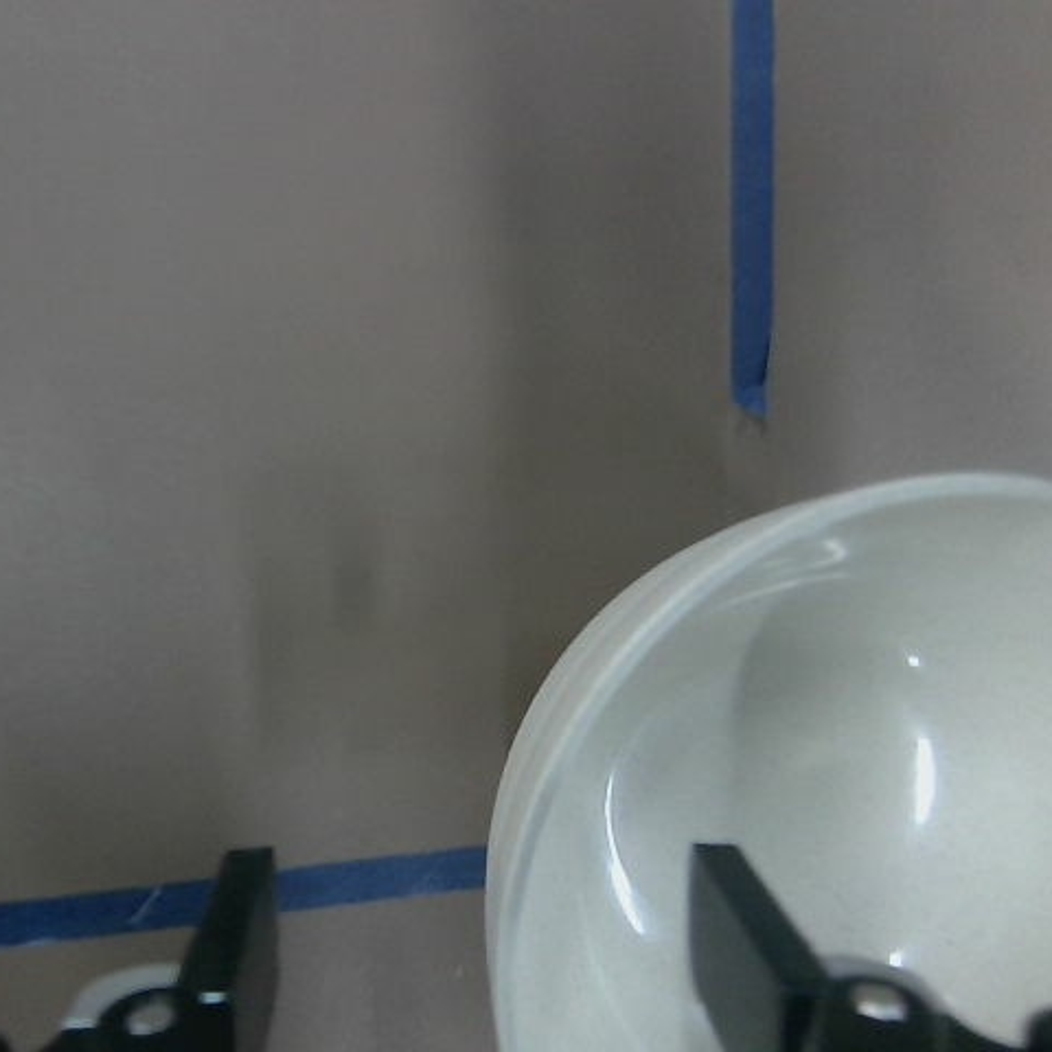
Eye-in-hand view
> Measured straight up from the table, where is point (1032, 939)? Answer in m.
0.031 meters.
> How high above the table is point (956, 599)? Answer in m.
0.027 meters.
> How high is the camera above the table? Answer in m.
0.212 meters.
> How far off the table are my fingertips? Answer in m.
0.063 meters.
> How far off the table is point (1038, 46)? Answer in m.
0.000 meters.
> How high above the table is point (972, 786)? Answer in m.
0.018 meters.
